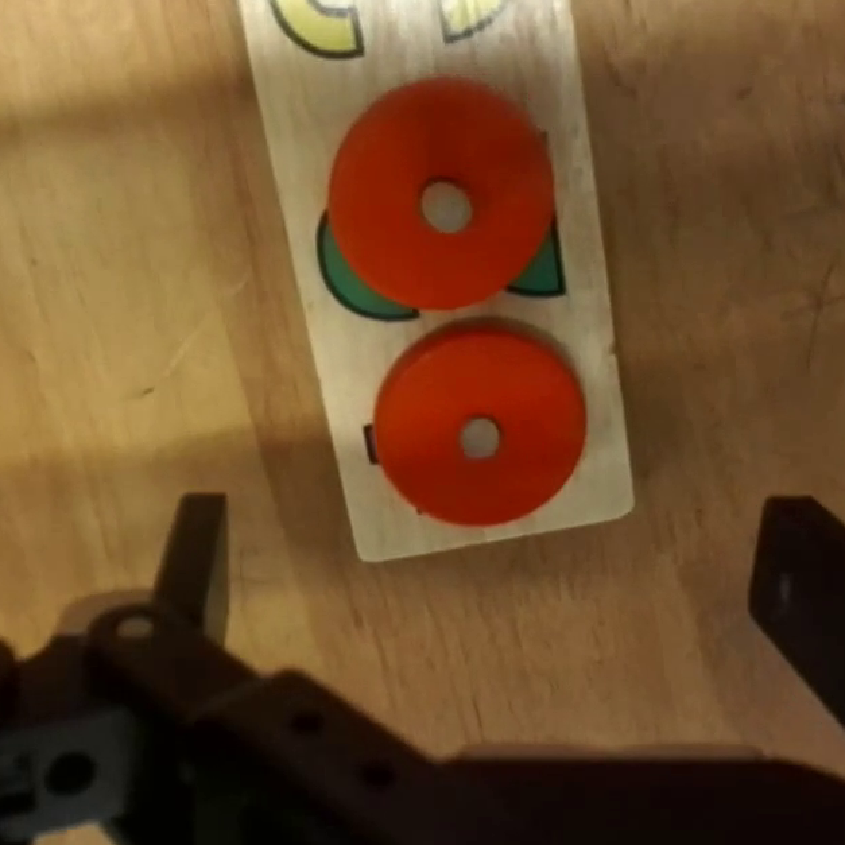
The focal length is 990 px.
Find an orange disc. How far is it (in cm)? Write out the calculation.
Location: (440, 134)
Opposite edges: (359, 275), (523, 112)
Size in the image = √((523 − 359)² + (275 − 112)²) = 231 px
Real size ≈ 3.6 cm
Depth = focal length × real size / size in the image = 990 × 3.6 / 231 = 15.4 cm
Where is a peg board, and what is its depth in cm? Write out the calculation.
Location: (361, 26)
Opposite edges: (288, 234), (593, 179)
Size in the image = √((593 − 288)² + (234 − 179)²) = 310 px
Real size ≈ 5.6 cm
Depth = focal length × real size / size in the image = 990 × 5.6 / 310 = 17.9 cm
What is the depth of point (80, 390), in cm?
19.5
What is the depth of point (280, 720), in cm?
9.1
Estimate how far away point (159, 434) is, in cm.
19.7
